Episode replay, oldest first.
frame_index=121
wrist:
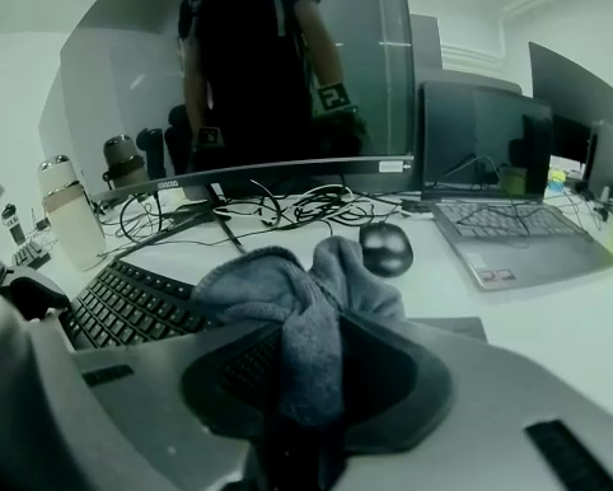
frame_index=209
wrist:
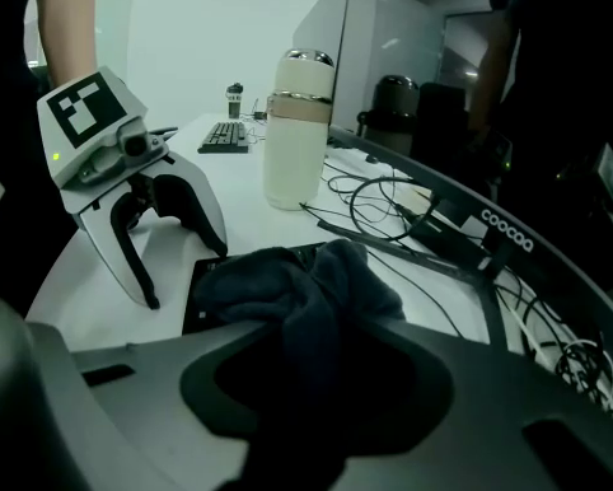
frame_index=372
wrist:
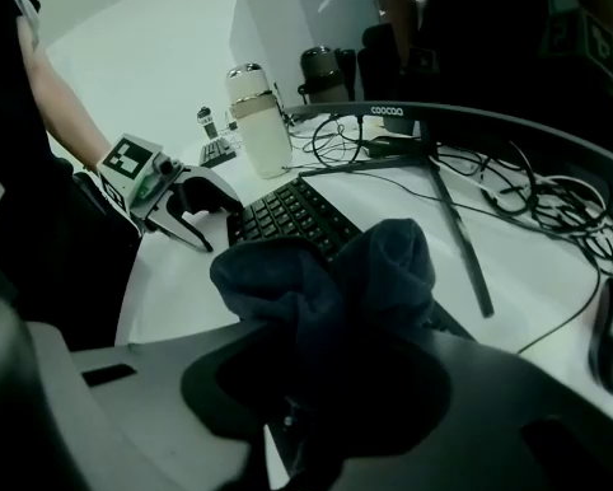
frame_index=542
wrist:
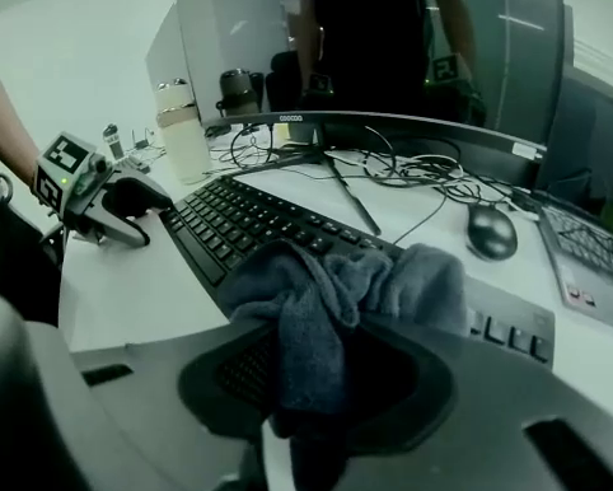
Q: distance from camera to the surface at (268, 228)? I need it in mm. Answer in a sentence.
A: The scene depth at the surface at (268, 228) is 190 millimeters.
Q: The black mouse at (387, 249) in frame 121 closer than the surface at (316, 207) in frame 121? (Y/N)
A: Y.
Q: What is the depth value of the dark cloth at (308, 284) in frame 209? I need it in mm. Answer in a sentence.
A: From the lens, the dark cloth at (308, 284) in frame 209 is about 102 millimeters away.
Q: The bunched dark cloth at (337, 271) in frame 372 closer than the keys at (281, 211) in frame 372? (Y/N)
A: Y.
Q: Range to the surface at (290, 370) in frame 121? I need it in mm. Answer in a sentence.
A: The scene depth at the surface at (290, 370) in frame 121 is 94 millimeters.
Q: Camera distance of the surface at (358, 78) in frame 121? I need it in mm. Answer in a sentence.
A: The estimated depth of the surface at (358, 78) in frame 121 from the camera is 128 millimeters.
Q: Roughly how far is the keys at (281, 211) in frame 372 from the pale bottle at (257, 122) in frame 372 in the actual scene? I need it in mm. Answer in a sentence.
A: A straight line from the keys at (281, 211) in frame 372 to the pale bottle at (257, 122) in frame 372 would be 190 millimeters long.
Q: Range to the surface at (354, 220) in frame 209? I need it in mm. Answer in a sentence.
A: The surface at (354, 220) in frame 209 appears at a camera distance of 257 millimeters.
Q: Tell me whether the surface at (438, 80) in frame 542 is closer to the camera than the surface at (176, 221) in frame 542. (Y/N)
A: Y.
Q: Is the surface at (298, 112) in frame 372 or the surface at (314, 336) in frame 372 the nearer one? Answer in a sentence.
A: Weighing the surface at (298, 112) in frame 372 against the surface at (314, 336) in frame 372 for camera distance, the nearer is the surface at (314, 336) in frame 372.
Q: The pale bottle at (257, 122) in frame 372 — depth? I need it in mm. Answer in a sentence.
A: The pale bottle at (257, 122) in frame 372 lies at roughly 284 millimeters from the camera.
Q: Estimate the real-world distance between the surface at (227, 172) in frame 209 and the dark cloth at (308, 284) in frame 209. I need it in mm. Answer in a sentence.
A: Taking depth into account, the surface at (227, 172) in frame 209 and the dark cloth at (308, 284) in frame 209 are 347 millimeters apart.
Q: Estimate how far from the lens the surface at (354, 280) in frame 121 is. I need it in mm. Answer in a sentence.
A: The z-distance from the camera to the surface at (354, 280) in frame 121 is 105 millimeters.
